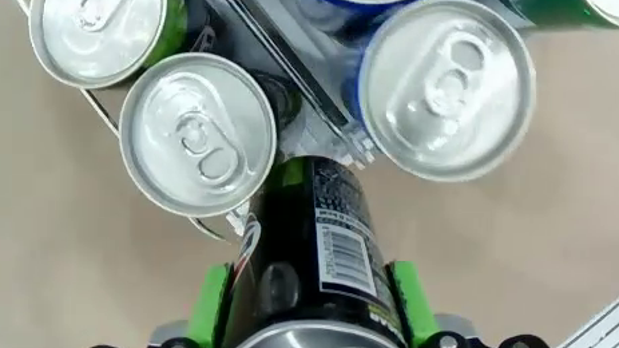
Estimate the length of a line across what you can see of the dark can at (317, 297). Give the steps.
Physical size ≈ 4.3 cm
Edges: (230, 297), (392, 297)
Size in the image = 392 - 230 = 162 px
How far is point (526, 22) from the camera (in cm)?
17.9
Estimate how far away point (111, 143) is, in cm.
27.7
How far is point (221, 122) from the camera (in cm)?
14.5
